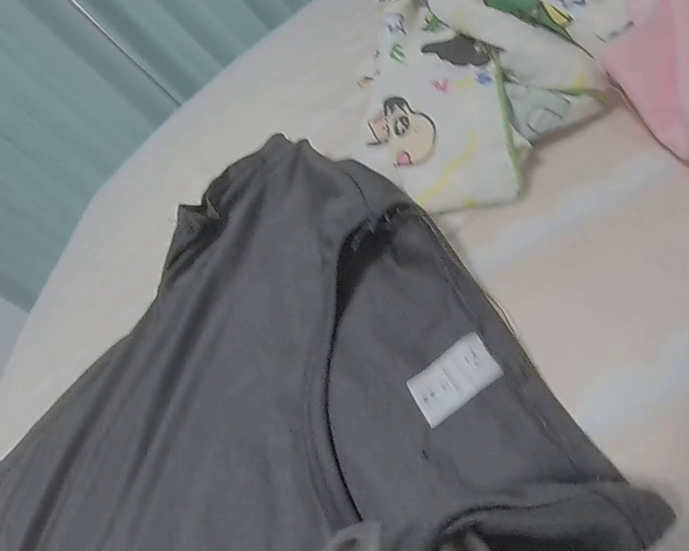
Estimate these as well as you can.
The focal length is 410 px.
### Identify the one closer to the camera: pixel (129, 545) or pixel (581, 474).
pixel (581, 474)

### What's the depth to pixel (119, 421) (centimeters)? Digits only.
27.6

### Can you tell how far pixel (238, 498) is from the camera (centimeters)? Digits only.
16.8

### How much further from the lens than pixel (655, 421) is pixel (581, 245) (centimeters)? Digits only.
4.8

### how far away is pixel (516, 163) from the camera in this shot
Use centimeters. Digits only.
16.6

